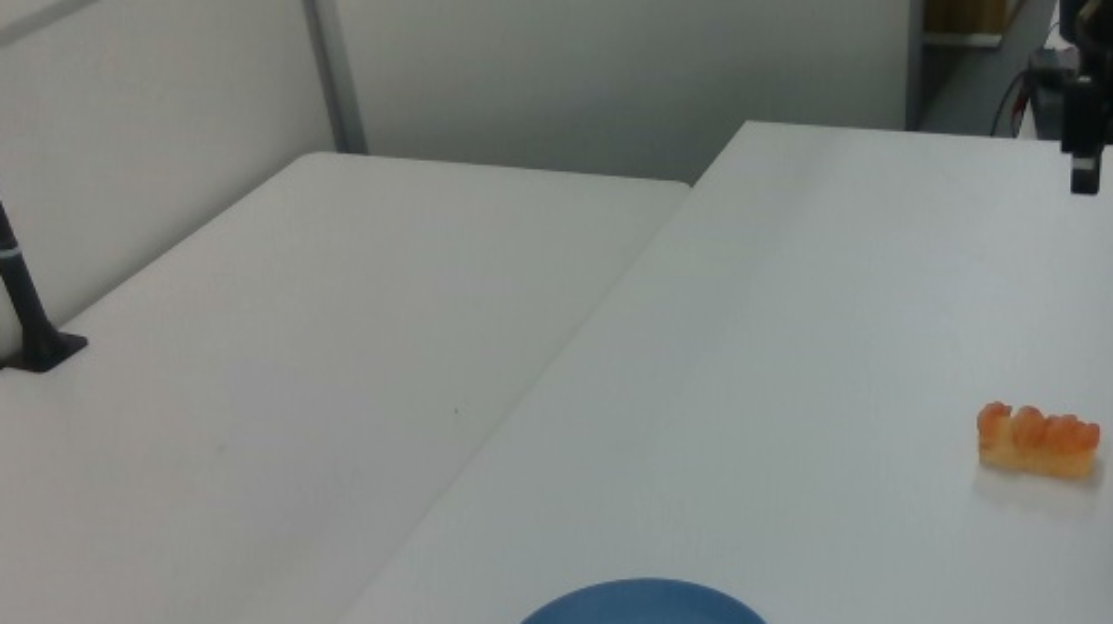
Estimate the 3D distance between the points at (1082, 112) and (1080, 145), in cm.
2.6
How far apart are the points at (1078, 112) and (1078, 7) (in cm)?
7.7
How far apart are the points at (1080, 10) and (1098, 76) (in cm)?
5.3
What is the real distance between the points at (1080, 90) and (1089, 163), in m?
0.067
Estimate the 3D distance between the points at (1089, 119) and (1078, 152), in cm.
2.8
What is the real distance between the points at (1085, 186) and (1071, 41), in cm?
11.3
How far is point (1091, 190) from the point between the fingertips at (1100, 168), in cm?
5.3
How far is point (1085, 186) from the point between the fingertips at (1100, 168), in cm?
5.7
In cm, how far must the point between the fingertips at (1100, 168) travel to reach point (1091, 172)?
5.9
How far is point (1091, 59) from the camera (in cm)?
104.6
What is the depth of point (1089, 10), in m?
1.025
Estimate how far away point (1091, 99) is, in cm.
103.3
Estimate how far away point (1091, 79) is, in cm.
104.0
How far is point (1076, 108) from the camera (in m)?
1.044
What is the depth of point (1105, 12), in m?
1.020
